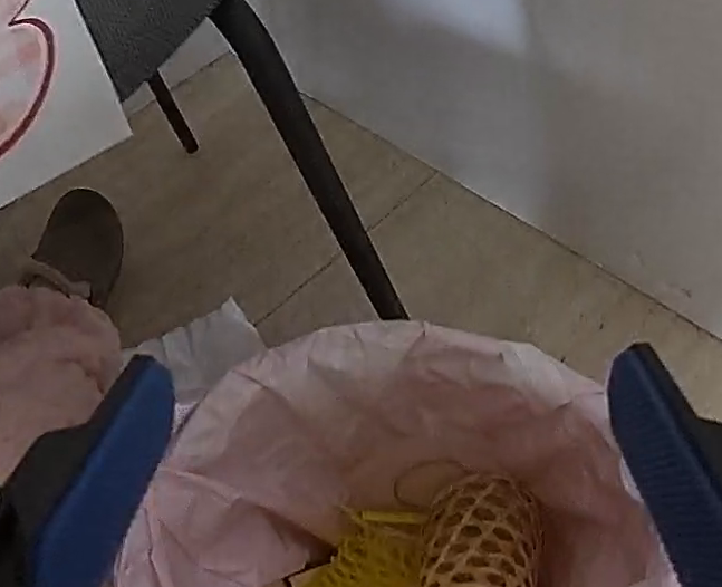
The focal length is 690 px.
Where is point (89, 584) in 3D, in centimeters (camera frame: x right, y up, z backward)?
(-3.4, -3.8, -7.8)

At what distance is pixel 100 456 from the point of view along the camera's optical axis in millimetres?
87

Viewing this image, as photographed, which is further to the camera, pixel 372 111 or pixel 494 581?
pixel 372 111

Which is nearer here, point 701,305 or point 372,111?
point 701,305

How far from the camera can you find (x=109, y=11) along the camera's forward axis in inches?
10.77

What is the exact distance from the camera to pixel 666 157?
0.522m

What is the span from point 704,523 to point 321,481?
385 millimetres

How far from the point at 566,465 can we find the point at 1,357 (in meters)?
0.378

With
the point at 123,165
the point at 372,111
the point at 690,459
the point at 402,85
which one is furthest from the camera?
the point at 123,165

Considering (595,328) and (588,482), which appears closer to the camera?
(588,482)

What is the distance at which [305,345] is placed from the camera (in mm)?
376

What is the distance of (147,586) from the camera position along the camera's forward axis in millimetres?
315

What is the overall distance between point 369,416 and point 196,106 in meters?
0.738

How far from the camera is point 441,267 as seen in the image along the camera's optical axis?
0.750 metres

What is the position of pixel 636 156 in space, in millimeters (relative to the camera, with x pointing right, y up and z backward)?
(237, 113, -550)

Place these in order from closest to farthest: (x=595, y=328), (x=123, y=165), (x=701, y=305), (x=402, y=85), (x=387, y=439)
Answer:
1. (x=387, y=439)
2. (x=701, y=305)
3. (x=595, y=328)
4. (x=402, y=85)
5. (x=123, y=165)

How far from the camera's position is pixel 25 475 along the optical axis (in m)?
0.081

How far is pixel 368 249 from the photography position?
0.444 m

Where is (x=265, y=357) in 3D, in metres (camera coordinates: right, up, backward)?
(-0.052, -0.036, -0.376)

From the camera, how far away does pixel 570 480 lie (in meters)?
0.381

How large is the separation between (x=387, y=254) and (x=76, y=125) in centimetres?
52.9

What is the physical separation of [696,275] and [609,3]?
0.903 ft

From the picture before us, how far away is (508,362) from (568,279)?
0.385 m
